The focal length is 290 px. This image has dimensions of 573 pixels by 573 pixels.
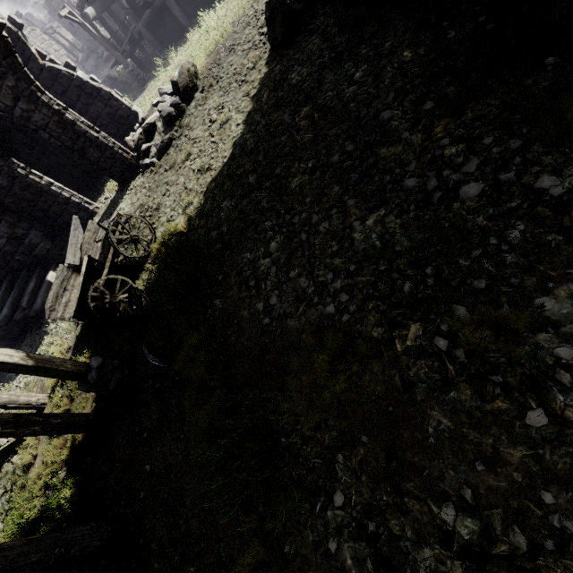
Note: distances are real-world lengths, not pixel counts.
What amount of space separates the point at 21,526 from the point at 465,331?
9918mm

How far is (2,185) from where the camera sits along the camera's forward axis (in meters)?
10.5

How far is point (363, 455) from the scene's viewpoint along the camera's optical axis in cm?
317

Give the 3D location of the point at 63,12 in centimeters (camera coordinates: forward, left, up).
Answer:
(1509, 1176, 1445)

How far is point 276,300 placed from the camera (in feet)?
15.7

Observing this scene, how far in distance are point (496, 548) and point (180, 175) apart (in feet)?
32.9

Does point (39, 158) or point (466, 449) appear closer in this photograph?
point (466, 449)

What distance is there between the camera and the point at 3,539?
6797mm

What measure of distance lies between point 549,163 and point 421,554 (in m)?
4.17

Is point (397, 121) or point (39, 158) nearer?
point (397, 121)

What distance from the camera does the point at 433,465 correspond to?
9.06 feet

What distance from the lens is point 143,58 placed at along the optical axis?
21047mm

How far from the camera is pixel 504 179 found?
132 inches

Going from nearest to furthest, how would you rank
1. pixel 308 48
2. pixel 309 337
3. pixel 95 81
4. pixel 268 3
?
pixel 309 337
pixel 308 48
pixel 268 3
pixel 95 81

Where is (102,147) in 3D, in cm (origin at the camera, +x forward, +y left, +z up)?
(1035, 665, 503)

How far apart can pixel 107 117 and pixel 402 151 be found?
44.1 feet

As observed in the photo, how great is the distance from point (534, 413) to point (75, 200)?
1465 centimetres

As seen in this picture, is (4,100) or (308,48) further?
(4,100)

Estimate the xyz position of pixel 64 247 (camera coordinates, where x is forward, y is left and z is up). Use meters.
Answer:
(12.12, 9.41, 1.65)

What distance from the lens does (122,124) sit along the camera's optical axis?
1266 centimetres

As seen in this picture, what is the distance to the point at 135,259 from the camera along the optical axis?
826 cm

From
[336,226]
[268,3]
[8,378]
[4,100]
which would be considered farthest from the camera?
[8,378]

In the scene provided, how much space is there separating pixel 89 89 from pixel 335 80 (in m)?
11.0
